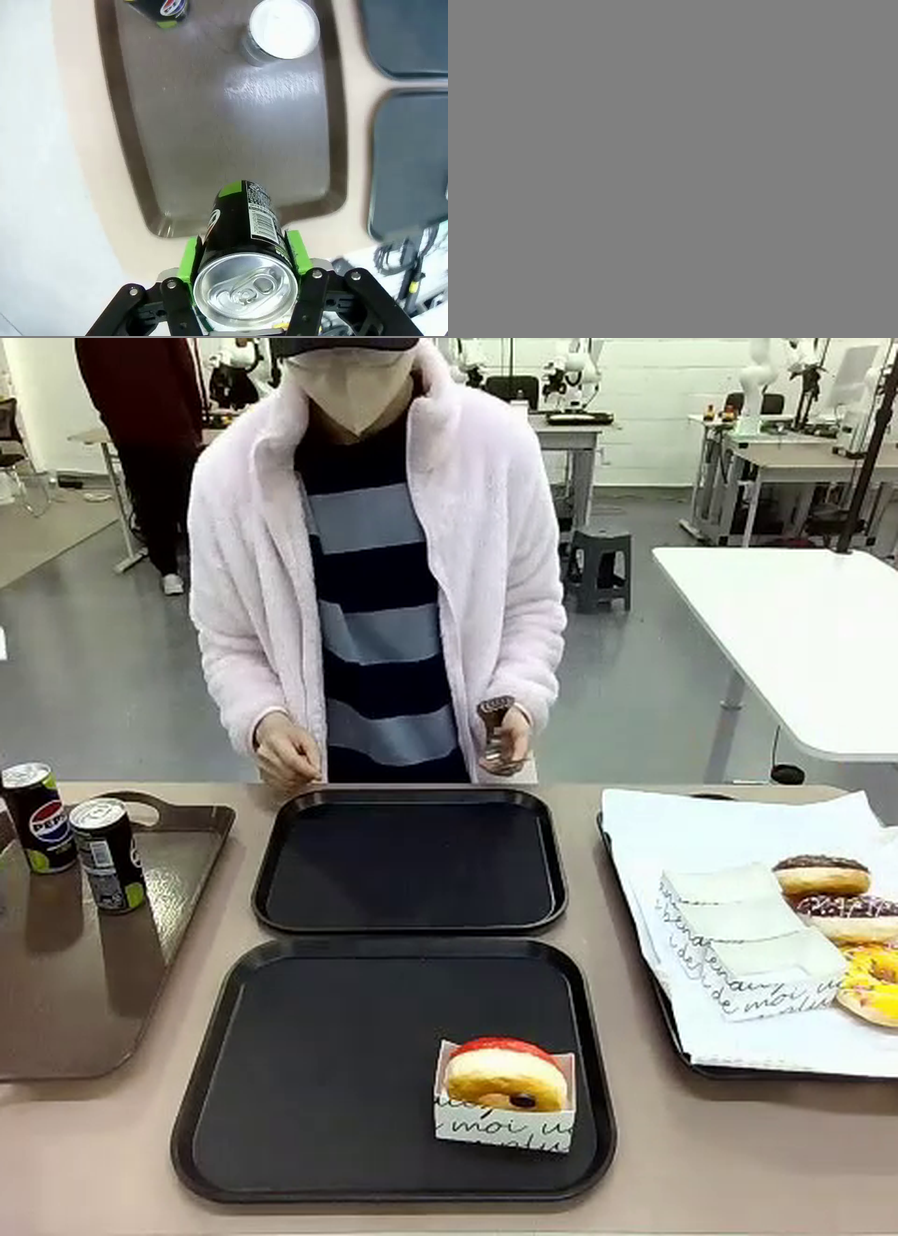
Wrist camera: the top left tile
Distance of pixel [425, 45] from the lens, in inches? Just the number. 10.4
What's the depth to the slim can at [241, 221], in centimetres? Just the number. 12.9
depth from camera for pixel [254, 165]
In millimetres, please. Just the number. 337
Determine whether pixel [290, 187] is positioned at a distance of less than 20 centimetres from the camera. no
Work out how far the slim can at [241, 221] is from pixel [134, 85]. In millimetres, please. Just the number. 250
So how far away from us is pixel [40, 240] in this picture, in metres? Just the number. 0.394
